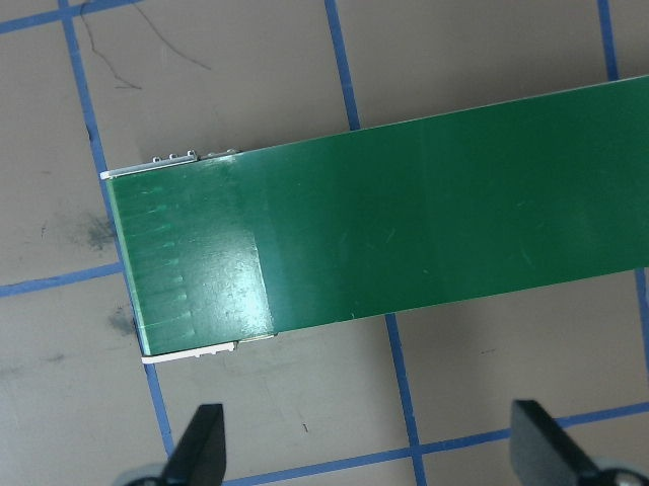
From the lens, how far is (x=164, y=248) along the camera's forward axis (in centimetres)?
38.2

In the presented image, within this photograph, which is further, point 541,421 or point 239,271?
point 239,271

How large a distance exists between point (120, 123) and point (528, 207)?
373mm

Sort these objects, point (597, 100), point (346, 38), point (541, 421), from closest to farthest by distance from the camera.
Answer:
point (541, 421) → point (597, 100) → point (346, 38)

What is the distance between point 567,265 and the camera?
379 millimetres

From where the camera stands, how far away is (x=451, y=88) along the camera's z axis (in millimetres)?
435

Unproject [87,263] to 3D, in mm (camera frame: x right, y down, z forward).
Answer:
(-235, 23, 454)

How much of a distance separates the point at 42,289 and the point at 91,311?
2.09 inches

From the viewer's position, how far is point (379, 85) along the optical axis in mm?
435

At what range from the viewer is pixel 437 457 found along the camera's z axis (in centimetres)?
46.8

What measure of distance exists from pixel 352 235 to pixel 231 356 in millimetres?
184

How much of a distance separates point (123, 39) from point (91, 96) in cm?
6.1

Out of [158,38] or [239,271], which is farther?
[158,38]

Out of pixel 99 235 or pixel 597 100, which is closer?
pixel 597 100

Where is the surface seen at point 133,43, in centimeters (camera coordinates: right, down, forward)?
(-18.3, -18.4, 43.5)

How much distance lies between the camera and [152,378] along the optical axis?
1.523ft

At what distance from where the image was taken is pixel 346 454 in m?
0.469

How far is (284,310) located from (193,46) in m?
0.259

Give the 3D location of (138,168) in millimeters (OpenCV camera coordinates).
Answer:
(-153, -57, 373)

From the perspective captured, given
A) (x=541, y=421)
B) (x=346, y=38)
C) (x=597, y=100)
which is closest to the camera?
(x=541, y=421)

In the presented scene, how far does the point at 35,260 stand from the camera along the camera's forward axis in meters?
0.455

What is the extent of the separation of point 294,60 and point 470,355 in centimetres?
32.8

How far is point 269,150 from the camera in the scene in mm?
374
